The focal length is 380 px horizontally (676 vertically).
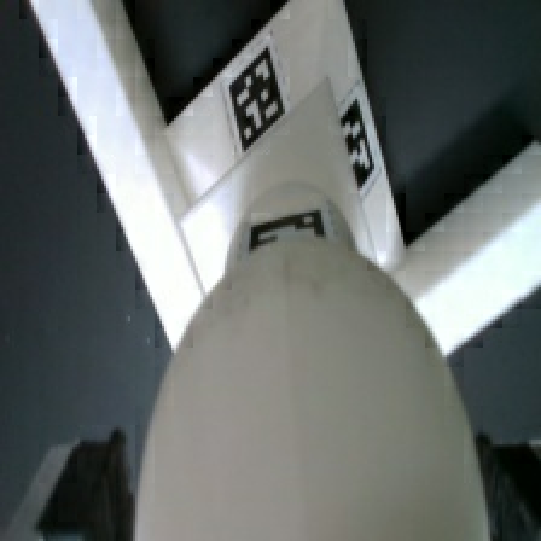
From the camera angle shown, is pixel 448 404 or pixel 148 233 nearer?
pixel 448 404

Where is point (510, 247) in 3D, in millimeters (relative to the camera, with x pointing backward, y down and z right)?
(-160, -4, 99)

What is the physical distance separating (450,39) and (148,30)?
5.37 inches

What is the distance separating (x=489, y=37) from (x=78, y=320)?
0.218m

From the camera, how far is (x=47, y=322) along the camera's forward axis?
207mm

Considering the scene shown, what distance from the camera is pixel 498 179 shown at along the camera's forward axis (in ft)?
0.593

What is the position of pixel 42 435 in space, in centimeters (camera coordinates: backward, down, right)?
(-22.3, 5.6, -13.5)

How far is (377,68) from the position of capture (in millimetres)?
176

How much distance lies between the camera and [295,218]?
0.108 meters

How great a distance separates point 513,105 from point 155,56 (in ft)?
0.545

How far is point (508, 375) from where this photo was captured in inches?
8.21

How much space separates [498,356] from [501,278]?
5.5 cm

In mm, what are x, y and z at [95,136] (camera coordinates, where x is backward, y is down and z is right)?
(-153, -29, -72)

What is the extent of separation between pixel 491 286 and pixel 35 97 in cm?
21.3

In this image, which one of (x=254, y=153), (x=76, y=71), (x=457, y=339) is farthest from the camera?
(x=457, y=339)

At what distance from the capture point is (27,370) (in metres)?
0.214

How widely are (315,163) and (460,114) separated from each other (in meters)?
0.096

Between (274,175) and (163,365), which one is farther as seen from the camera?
(163,365)

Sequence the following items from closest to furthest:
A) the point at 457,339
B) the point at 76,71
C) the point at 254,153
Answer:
the point at 254,153
the point at 76,71
the point at 457,339

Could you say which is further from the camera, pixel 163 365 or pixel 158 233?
pixel 163 365

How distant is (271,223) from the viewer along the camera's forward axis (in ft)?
0.363

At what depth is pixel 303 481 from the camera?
0.047 meters

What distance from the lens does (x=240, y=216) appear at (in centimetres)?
12.6
